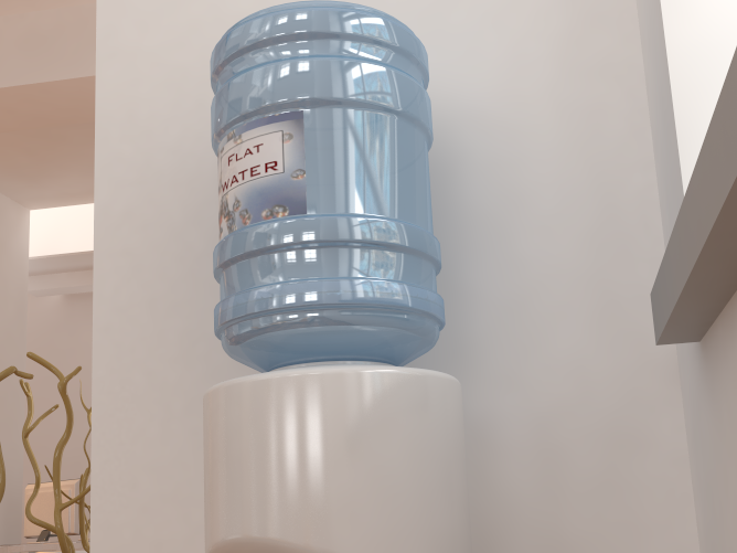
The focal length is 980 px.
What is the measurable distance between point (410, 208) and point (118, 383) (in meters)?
0.75

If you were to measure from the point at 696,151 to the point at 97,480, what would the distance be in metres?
1.25

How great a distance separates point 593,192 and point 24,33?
4.11 metres

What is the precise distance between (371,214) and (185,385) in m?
0.63

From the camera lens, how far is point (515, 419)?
1762 millimetres

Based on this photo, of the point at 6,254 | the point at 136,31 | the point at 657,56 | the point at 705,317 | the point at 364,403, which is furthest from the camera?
the point at 6,254

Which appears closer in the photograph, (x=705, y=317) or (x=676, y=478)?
(x=705, y=317)

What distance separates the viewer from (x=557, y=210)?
1.84 metres

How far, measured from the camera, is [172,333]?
1936mm

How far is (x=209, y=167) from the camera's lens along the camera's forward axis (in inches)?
79.1

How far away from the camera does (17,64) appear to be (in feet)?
16.8

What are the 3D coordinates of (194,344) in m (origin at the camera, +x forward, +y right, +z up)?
(1.92, -0.34, -0.13)

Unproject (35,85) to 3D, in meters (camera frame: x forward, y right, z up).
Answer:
(5.09, -1.68, 0.96)

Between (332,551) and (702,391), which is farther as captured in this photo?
(702,391)

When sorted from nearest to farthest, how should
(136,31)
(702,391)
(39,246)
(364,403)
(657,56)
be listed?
1. (364,403)
2. (702,391)
3. (657,56)
4. (136,31)
5. (39,246)

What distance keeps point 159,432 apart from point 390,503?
70 centimetres

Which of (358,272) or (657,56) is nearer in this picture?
(358,272)

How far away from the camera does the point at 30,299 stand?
9223mm

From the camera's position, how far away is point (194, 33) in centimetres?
209

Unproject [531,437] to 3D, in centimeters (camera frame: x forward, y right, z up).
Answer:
(175, 29, -29)

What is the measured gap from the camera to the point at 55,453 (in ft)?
7.12

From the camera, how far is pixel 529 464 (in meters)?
1.74

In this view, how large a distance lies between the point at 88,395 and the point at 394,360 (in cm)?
782
